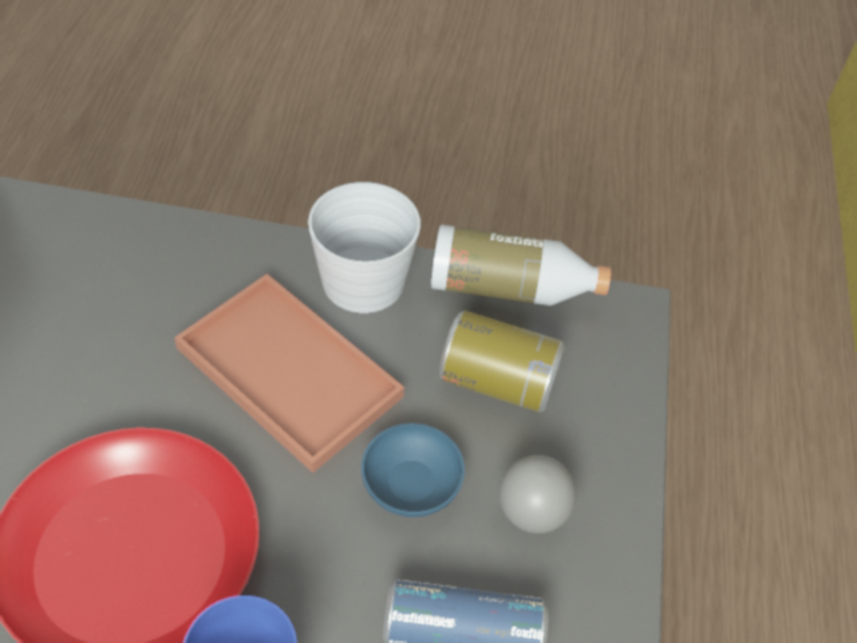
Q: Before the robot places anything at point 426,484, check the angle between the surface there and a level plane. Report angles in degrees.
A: 1
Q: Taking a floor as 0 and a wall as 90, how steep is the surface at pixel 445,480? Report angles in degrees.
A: 31
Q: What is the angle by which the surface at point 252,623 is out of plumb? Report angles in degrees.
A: 3
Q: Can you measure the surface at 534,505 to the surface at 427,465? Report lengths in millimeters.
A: 128
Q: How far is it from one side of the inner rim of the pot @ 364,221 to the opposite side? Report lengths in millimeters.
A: 109
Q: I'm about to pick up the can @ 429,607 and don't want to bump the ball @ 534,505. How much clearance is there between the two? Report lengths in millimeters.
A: 63
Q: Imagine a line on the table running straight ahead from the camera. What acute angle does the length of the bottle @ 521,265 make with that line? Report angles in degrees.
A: 87
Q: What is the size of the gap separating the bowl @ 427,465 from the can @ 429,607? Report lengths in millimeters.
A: 65
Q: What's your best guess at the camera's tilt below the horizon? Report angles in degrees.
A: 52
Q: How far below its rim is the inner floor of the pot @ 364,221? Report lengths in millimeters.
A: 87
